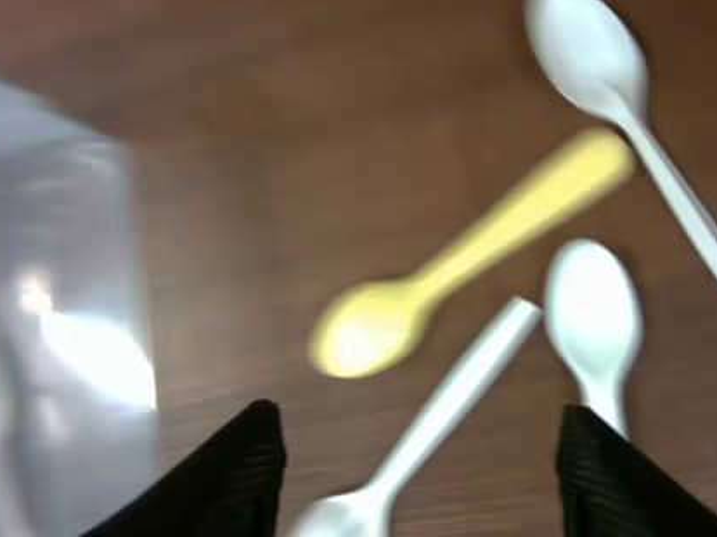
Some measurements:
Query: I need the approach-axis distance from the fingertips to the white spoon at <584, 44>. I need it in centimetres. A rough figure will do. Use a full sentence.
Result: Along where the gripper points, the separation between its tips and the white spoon at <584, 44> is 17 centimetres.
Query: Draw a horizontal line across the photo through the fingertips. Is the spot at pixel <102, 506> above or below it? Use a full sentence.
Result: The spot at pixel <102, 506> appears below the fingertips in the photo.
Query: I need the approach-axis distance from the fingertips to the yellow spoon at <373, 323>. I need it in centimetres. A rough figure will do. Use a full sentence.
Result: Along where the gripper points, the separation between its tips and the yellow spoon at <373, 323> is 12 centimetres.
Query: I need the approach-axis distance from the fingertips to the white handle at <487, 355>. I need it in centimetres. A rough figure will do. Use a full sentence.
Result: Along where the gripper points, the separation between its tips and the white handle at <487, 355> is 12 centimetres.
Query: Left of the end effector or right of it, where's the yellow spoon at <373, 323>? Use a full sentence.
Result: The side of the gripper that the yellow spoon at <373, 323> is on is the left.
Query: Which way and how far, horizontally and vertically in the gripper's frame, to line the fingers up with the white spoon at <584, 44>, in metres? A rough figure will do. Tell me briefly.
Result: Go 0.07 metres to the right and 0.04 metres up.
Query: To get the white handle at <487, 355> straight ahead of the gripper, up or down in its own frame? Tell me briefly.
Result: You'd move down.
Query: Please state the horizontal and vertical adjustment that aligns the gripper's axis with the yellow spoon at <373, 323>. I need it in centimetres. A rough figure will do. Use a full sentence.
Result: The gripper should go 2 centimetres to the left and 6 centimetres down.
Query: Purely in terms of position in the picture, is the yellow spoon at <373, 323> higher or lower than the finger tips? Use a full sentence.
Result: The yellow spoon at <373, 323> is higher in the picture.
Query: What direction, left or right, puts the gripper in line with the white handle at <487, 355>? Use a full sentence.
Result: The side of the gripper that the white handle at <487, 355> is on is the right.
